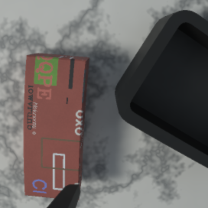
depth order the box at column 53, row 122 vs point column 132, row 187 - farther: point column 132, row 187
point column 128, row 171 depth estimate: 22.5 cm
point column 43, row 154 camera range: 18.7 cm
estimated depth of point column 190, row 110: 21.3 cm
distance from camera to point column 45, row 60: 17.6 cm
